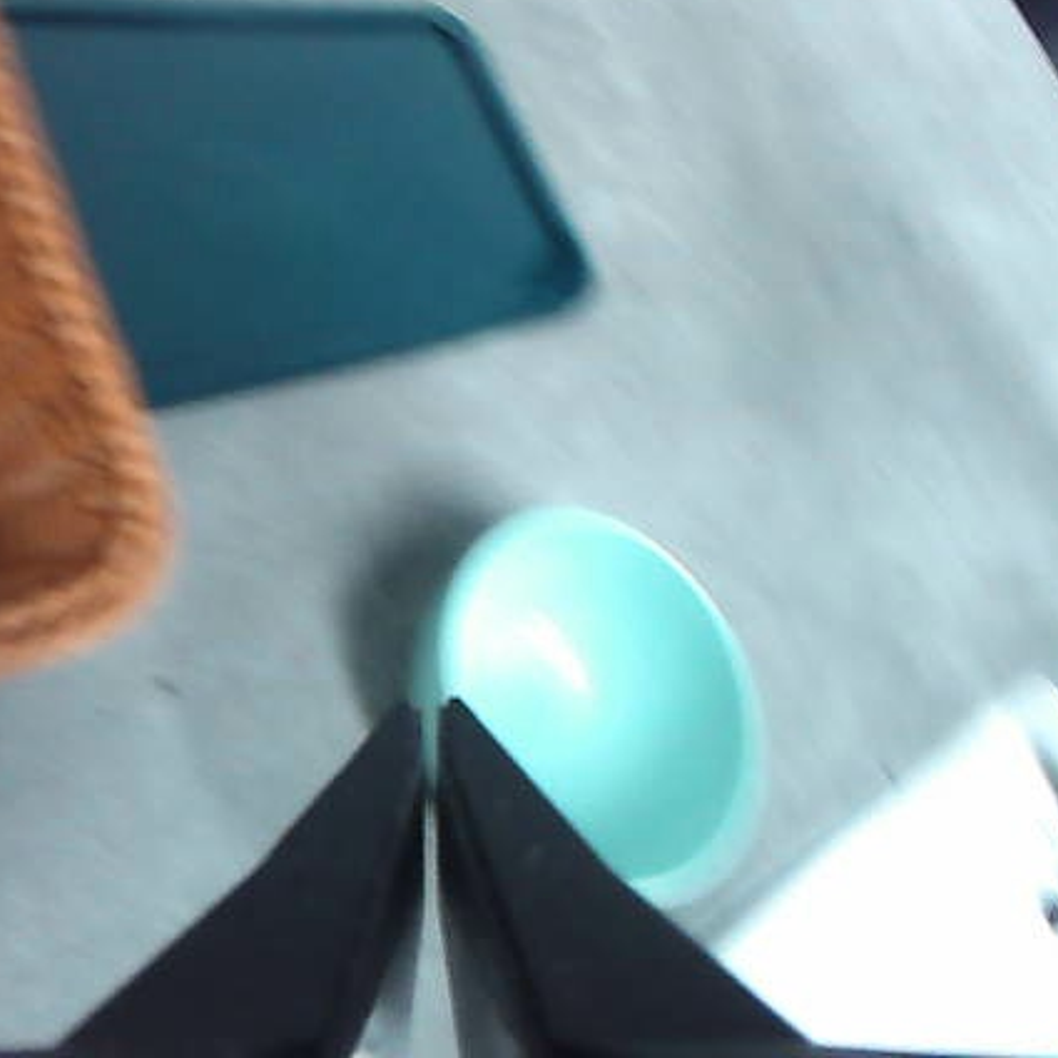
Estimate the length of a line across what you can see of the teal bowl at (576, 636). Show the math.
Actual size ≈ 12.5 cm
Opposite edges: (458, 567), (759, 805)
Size in pixels = √((759 − 458)² + (805 − 567)²) = 384 px
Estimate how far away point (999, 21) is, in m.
0.936
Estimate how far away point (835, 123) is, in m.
0.708
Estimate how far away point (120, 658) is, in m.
0.332
